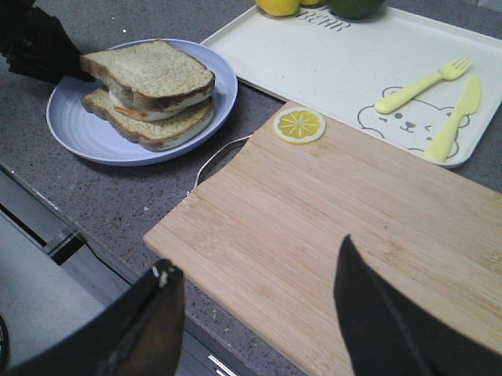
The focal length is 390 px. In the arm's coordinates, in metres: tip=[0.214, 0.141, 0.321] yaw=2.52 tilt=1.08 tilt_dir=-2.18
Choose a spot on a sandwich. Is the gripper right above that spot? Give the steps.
Sandwich: pixel (155, 99)
Spot straight below the gripper: below the image
Offset right in the image ≈ -0.106 m
Offset up in the image ≈ 0.276 m
Image right, in the arm's axes = (cos(yaw), sin(yaw)) = (cos(2.52), sin(2.52)) = (-0.813, 0.582)
Image up, in the arm's axes = (-sin(yaw), cos(yaw)) = (-0.582, -0.813)
Move = offset right × image right + offset up × image up = -0.106 × (-0.813, 0.582) + 0.276 × (-0.582, -0.813) = (-0.074, -0.286) m
Target = tip + move = (0.214, 0.141) + (-0.074, -0.286) = (0.140, -0.145) m
Length of the move = √((-0.074)² + (-0.286)²) = 0.295 m
Lined up (within 0.02 m)? 0.295 ≥ 0.02, so no
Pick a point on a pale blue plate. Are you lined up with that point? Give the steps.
Pale blue plate: pixel (86, 135)
Spot straight below the gripper: below the image
Offset right in the image ≈ -0.203 m
Offset up in the image ≈ 0.291 m
Image right, in the arm's axes = (cos(yaw), sin(yaw)) = (cos(2.52), sin(2.52)) = (-0.813, 0.582)
Image up, in the arm's axes = (-sin(yaw), cos(yaw)) = (-0.582, -0.813)
Move = offset right × image right + offset up × image up = -0.203 × (-0.813, 0.582) + 0.291 × (-0.582, -0.813) = (-0.004, -0.355) m
Target = tip + move = (0.214, 0.141) + (-0.004, -0.355) = (0.210, -0.214) m
Length of the move = √((-0.004)² + (-0.355)²) = 0.355 m
Lined up (within 0.02 m)? 0.355 ≥ 0.02, so no
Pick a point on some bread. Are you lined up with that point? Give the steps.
Bread: pixel (161, 135)
Spot straight below the gripper: below the image
Offset right in the image ≈ -0.108 m
Offset up in the image ≈ 0.267 m
Image right, in the arm's axes = (cos(yaw), sin(yaw)) = (cos(2.52), sin(2.52)) = (-0.813, 0.582)
Image up, in the arm's axes = (-sin(yaw), cos(yaw)) = (-0.582, -0.813)
Move = offset right × image right + offset up × image up = -0.108 × (-0.813, 0.582) + 0.267 × (-0.582, -0.813) = (-0.068, -0.280) m
Target = tip + move = (0.214, 0.141) + (-0.068, -0.280) = (0.146, -0.139) m
Length of the move = √((-0.068)² + (-0.280)²) = 0.288 m
Lined up (within 0.02 m)? 0.288 ≥ 0.02, so no
